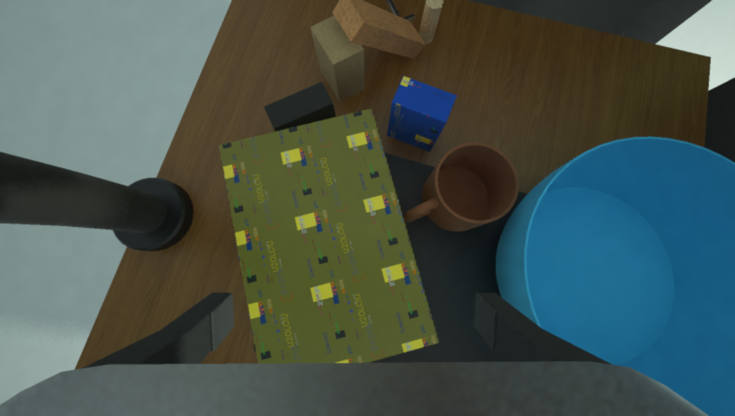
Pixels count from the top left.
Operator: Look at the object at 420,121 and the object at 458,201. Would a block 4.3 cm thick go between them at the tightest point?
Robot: no
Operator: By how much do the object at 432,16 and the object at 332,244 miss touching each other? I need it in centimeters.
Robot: 16.3
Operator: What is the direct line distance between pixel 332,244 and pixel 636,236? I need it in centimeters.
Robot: 37.0
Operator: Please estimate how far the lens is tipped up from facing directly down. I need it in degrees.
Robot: 11
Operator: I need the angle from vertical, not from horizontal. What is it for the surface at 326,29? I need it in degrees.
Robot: 90
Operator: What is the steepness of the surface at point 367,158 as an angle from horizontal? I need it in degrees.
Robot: 0
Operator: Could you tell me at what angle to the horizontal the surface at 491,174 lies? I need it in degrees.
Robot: 90
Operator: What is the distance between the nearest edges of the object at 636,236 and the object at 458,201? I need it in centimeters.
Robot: 0.8
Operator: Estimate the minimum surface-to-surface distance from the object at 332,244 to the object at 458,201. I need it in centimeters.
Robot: 0.6
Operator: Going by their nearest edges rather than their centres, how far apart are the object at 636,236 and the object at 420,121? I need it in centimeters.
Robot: 11.1
